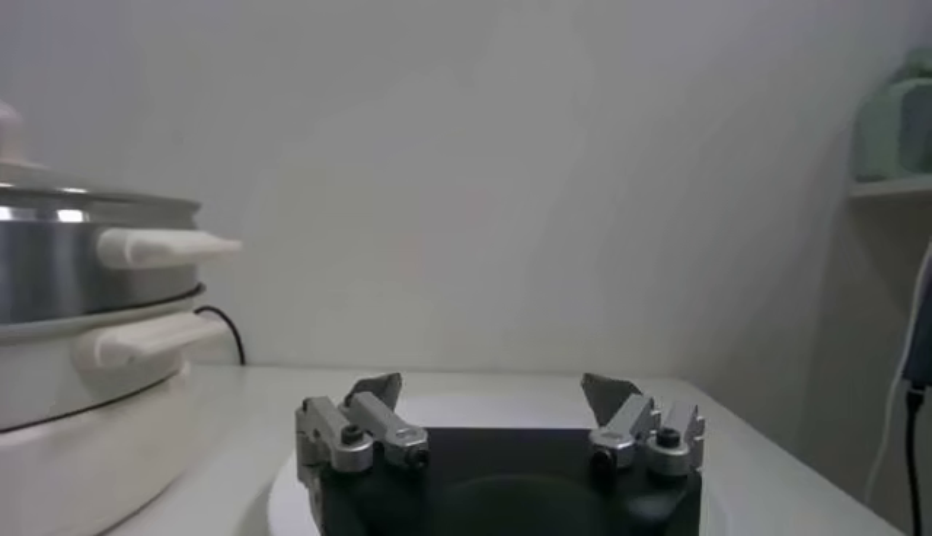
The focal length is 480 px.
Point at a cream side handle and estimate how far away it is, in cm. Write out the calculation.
Pixel: (131, 248)
Edges: (96, 249), (241, 249)
Span in the image = 241 - 96 = 145 px
Actual span ≈ 9.1 cm
Distance = focal length · actual span / span in the image = 480 · 9.1 / 145 = 30.1 cm
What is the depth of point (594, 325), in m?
0.699
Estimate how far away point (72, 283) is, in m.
0.270
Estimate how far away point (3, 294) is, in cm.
24.6
